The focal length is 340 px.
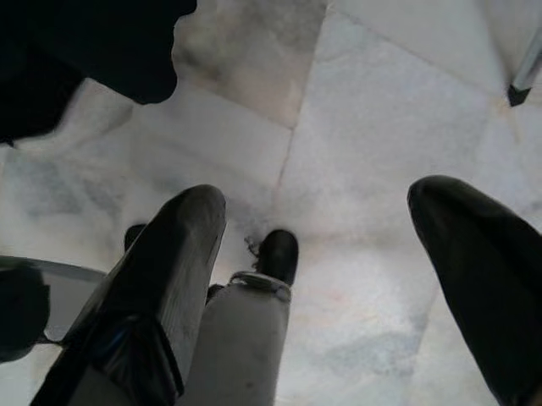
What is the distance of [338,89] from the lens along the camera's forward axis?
0.597 m

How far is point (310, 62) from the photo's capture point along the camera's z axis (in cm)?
59.9

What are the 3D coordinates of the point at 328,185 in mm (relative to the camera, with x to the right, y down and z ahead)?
(103, -25, 605)

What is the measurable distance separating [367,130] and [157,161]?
377mm

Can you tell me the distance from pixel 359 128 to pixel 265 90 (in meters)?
0.179

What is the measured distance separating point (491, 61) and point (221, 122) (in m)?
0.479

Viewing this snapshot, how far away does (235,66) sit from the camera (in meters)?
0.606

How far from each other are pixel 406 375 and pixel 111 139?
0.690 metres

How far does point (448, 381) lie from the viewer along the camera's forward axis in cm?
61.2

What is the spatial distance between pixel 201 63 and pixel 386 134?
35.2 centimetres

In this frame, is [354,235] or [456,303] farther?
[354,235]

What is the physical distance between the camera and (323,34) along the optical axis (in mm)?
596

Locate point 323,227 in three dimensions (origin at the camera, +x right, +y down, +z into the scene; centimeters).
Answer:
(9.6, 4.9, 60.9)

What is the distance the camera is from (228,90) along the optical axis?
1.994ft

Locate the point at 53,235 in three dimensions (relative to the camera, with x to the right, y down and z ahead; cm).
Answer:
(-40.6, 6.8, 63.6)

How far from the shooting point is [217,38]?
1.988 feet

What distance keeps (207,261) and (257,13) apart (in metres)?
0.623

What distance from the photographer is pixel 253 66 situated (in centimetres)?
60.4

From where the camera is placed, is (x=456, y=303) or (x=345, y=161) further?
(x=345, y=161)

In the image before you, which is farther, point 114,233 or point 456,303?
point 114,233

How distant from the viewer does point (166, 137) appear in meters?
0.613
